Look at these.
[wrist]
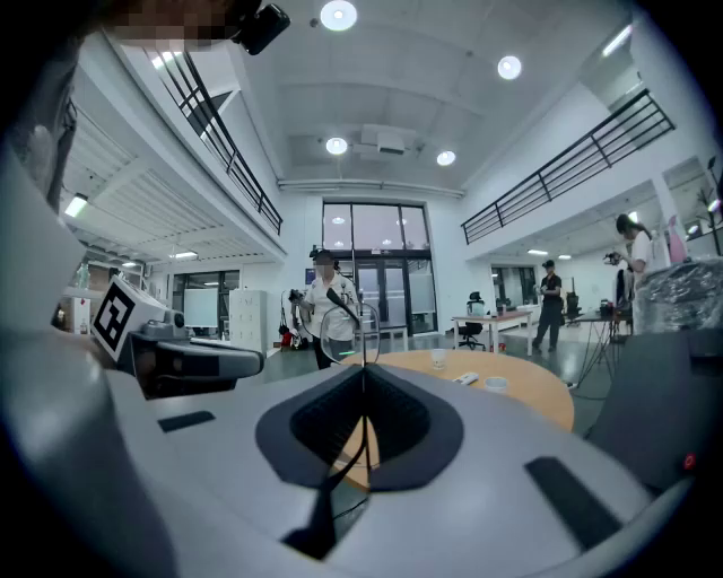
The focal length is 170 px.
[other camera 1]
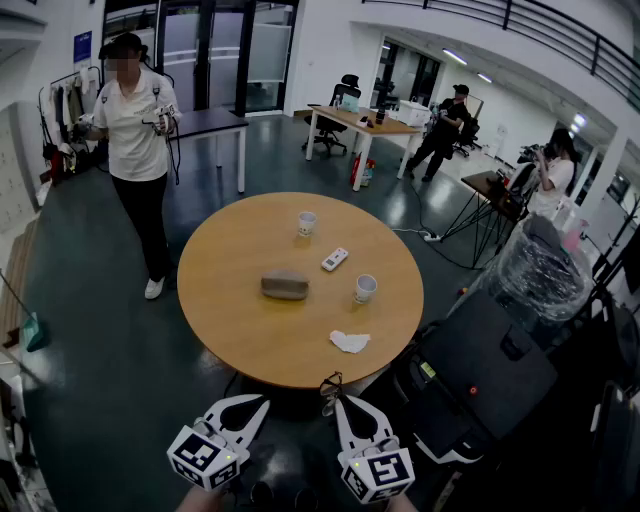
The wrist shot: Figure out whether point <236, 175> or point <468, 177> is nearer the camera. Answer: Point <236, 175> is nearer the lens.
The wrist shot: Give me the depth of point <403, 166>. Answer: About 4.52 metres.
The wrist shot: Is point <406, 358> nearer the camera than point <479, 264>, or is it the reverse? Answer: I'd say point <406, 358>.
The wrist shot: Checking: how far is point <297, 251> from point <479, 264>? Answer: The distance is about 5.77 metres.
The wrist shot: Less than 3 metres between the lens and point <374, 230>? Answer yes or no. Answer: no
